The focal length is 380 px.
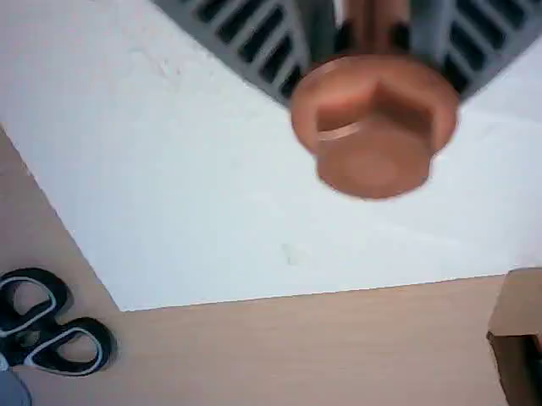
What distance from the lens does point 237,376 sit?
24.8cm

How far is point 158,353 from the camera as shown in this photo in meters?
0.247

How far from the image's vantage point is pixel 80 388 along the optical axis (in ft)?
0.784

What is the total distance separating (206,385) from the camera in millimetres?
248

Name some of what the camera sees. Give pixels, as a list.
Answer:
- brown bolt (373, 127)
